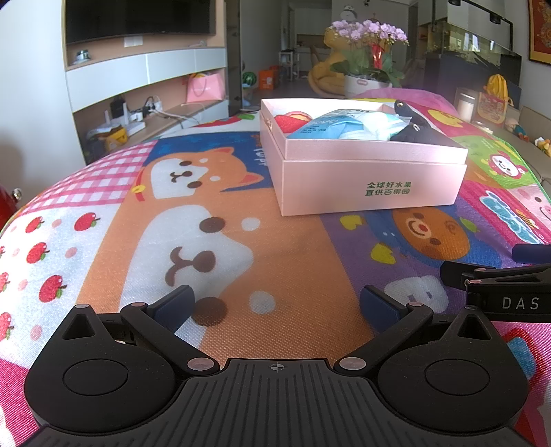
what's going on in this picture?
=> a black gripper is over a table with a colorful cartoon-print cover, with an open pink box of items on it and pink flowers in the background.
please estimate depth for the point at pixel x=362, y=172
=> 200 mm
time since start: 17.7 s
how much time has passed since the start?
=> 17.7 seconds have passed since the start.
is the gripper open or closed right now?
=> it looks open
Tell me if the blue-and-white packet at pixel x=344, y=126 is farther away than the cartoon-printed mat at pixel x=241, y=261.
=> Yes
